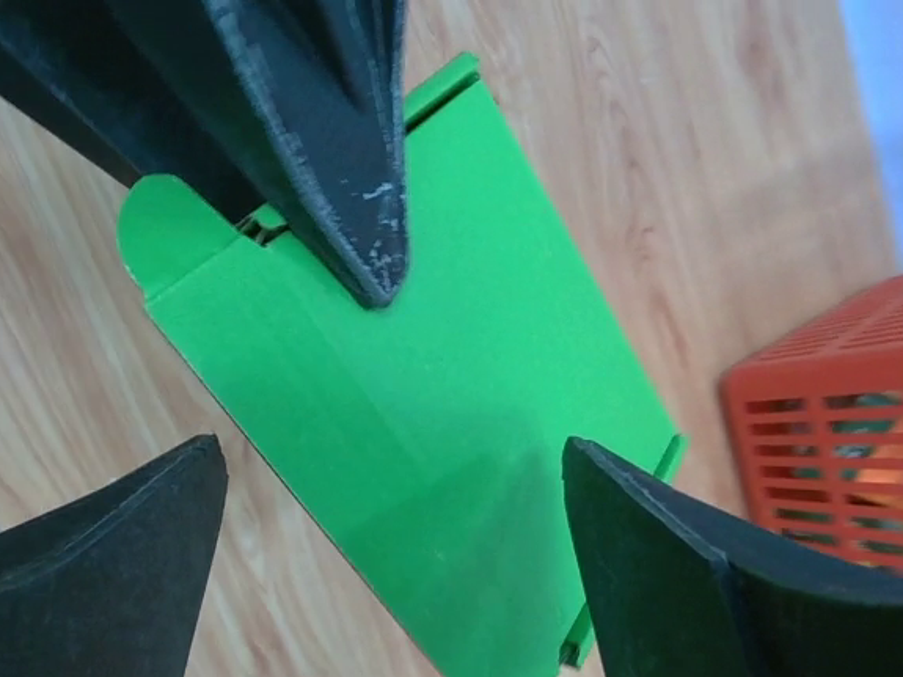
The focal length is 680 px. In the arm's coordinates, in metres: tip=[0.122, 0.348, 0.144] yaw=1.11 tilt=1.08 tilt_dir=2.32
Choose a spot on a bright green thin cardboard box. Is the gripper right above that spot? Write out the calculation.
Bright green thin cardboard box: pixel (407, 407)
Going straight down, the gripper lands at: (371, 454)
Error right in the image ≈ 0.000 m
Error up in the image ≈ 0.010 m
Image right, in the arm's axes = (cos(yaw), sin(yaw)) = (cos(1.11), sin(1.11)) = (0.445, 0.896)
Image up, in the arm's axes = (-sin(yaw), cos(yaw)) = (-0.896, 0.445)
Move = error right * image right + error up * image up = 0.000 * (0.445, 0.896) + 0.010 * (-0.896, 0.445) = (-0.009, 0.004) m
Goal = tip + move = (0.122, 0.348) + (-0.009, 0.004) = (0.113, 0.352) m
Length of the move = sqrt((-0.009)^2 + 0.004^2) = 0.010 m
Lined up (within 0.02 m)? 0.010 < 0.02, so yes
